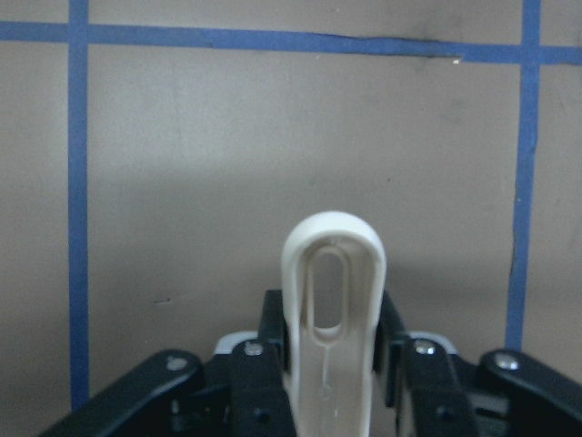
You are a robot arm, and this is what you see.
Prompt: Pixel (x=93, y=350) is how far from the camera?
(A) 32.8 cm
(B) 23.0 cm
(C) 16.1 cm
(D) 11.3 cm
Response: (B)

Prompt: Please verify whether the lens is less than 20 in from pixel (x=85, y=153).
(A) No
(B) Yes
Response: (B)

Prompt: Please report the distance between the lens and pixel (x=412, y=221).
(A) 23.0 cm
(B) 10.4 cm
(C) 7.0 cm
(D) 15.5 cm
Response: (A)

